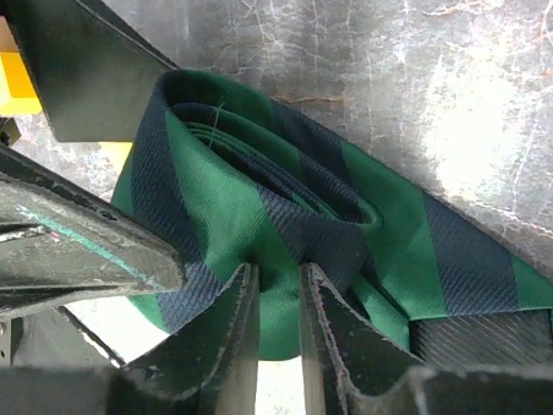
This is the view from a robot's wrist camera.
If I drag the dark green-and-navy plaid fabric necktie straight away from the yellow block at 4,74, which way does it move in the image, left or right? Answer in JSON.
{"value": "right"}
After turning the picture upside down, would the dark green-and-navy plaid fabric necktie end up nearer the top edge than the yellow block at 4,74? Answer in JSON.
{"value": "yes"}
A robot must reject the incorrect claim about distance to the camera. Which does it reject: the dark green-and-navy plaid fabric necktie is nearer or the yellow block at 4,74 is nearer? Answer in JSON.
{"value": "the yellow block is nearer"}
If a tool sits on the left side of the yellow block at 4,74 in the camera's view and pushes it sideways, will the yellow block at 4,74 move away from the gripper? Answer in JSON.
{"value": "no"}
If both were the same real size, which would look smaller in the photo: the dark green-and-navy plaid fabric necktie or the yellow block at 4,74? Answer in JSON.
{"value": "the yellow block"}
